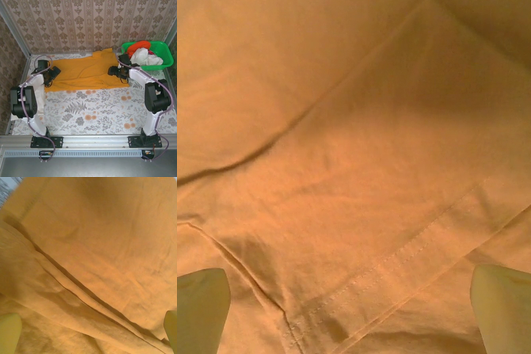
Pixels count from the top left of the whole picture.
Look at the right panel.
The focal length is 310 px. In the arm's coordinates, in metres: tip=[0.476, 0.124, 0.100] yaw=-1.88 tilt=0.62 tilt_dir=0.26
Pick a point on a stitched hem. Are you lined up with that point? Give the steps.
Stitched hem: at (407, 253)
Where the gripper would land if lowered vertically: (402, 239)
Error right in the picture: about 0.002 m
Error up in the picture: about -0.008 m
Picture right, in the arm's axes = (cos(yaw), sin(yaw)) = (cos(-1.88), sin(-1.88)) = (-0.304, -0.953)
Picture up, in the arm's axes = (-sin(yaw), cos(yaw)) = (0.953, -0.304)
Move = error right * picture right + error up * picture up = 0.002 * (-0.304, -0.953) + (-0.008) * (0.953, -0.304) = (-0.008, 0.001) m
New position = tip + move = (0.476, 0.124) + (-0.008, 0.001) = (0.468, 0.125) m
Length of the move = sqrt((-0.008)^2 + 0.001^2) = 0.008 m
Lined up (within 0.02 m)? 0.008 < 0.02, so yes
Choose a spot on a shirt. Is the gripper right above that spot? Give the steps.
Shirt: at (289, 109)
Where the gripper would land if lowered vertically: (402, 239)
Error right in the picture: about -0.068 m
Error up in the picture: about 0.078 m
Picture right, in the arm's axes = (cos(yaw), sin(yaw)) = (cos(-1.88), sin(-1.88)) = (-0.304, -0.953)
Picture up, in the arm's axes = (-sin(yaw), cos(yaw)) = (0.953, -0.304)
Move = error right * picture right + error up * picture up = -0.068 * (-0.304, -0.953) + 0.078 * (0.953, -0.304) = (0.095, 0.041) m
New position = tip + move = (0.476, 0.124) + (0.095, 0.041) = (0.571, 0.165) m
Length of the move = sqrt(0.095^2 + 0.041^2) = 0.103 m
Lined up (within 0.02 m)? 0.103 >= 0.02, so no
